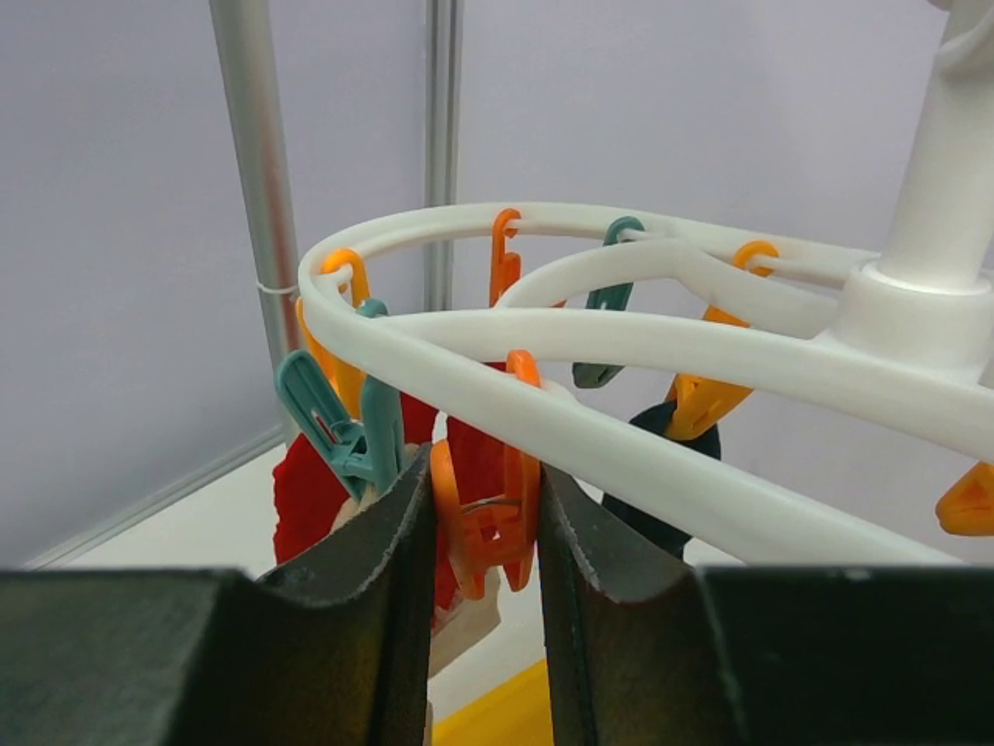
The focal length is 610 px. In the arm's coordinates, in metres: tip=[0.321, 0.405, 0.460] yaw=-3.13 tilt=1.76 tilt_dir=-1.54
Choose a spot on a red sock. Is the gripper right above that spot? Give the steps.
Red sock: pixel (311, 498)
Spot straight below the gripper: (486, 459)
Gap right in the image ≈ -0.055 m
Gap up in the image ≈ 0.030 m, after correcting for the viewing angle (in raw pixels, the point is below the landing spot)
Image right, in the arm's axes = (cos(yaw), sin(yaw)) = (cos(-3.13), sin(-3.13)) = (-1.000, -0.012)
Image up, in the arm's axes = (-sin(yaw), cos(yaw)) = (0.012, -1.000)
Move = gap right × image right + gap up × image up = -0.055 × (-1.000, -0.012) + 0.030 × (0.012, -1.000) = (0.055, -0.029) m
Goal = tip + move = (0.321, 0.405) + (0.055, -0.029) = (0.376, 0.376) m
Distance to move = √(0.055² + (-0.029)²) = 0.062 m
Lined up (within 0.02 m)? 0.062 ≥ 0.02, so no
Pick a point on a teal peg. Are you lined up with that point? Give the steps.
Teal peg: pixel (334, 428)
Spot straight below the gripper: (486, 459)
Gap right in the image ≈ -0.042 m
Gap up in the image ≈ 0.020 m
Image right, in the arm's axes = (cos(yaw), sin(yaw)) = (cos(-3.13), sin(-3.13)) = (-1.000, -0.012)
Image up, in the arm's axes = (-sin(yaw), cos(yaw)) = (0.012, -1.000)
Move = gap right × image right + gap up × image up = -0.042 × (-1.000, -0.012) + 0.020 × (0.012, -1.000) = (0.042, -0.019) m
Goal = tip + move = (0.321, 0.405) + (0.042, -0.019) = (0.363, 0.386) m
Distance to move = √(0.042² + (-0.019)²) = 0.046 m
Lined up (within 0.02 m)? 0.046 ≥ 0.02, so no
